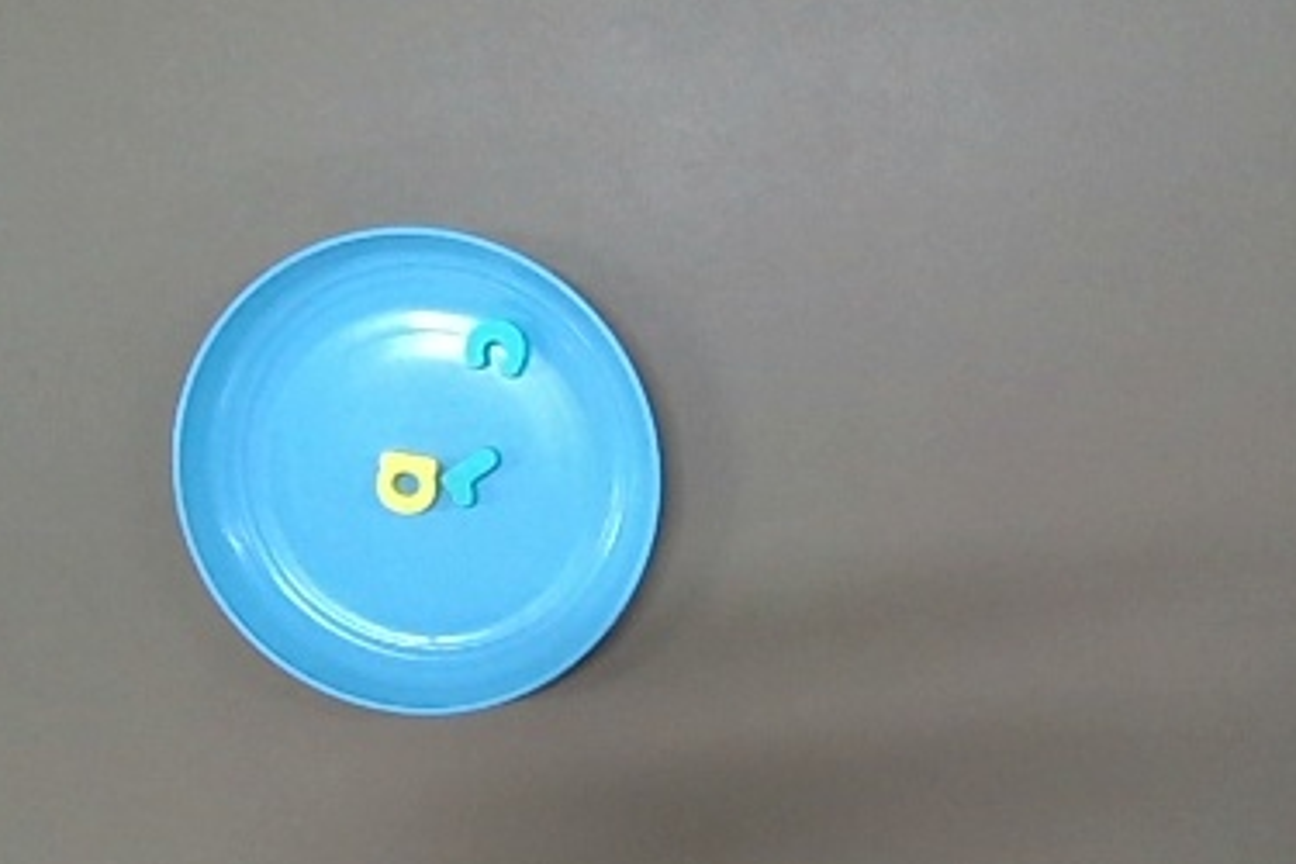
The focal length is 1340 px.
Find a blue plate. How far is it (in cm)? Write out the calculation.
Position in the image: (416, 433)
Edge pixels: (418, 229), (418, 713)
Apparent size = 713 − 229 = 484 px
True size ≈ 19.8 cm
Depth = focal length × true size ÷ apparent size = 1340 × 19.8 ÷ 484 = 54.8 cm
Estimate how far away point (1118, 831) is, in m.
0.580
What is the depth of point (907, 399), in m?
0.551
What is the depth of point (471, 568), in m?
0.561
